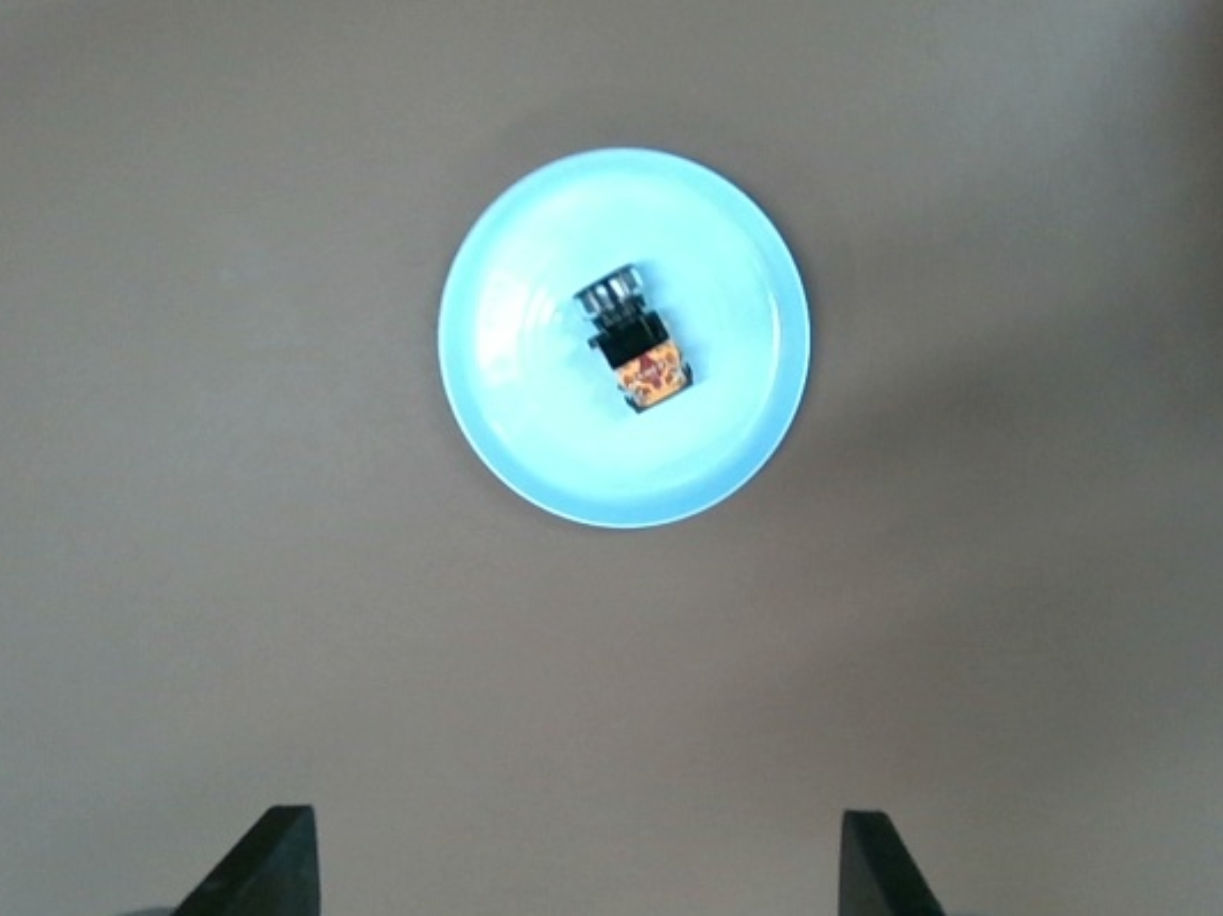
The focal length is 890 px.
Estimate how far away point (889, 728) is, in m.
0.505
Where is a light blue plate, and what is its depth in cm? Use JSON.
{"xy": [542, 412], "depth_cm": 46.3}
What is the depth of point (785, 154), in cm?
43.9
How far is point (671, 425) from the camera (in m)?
0.463
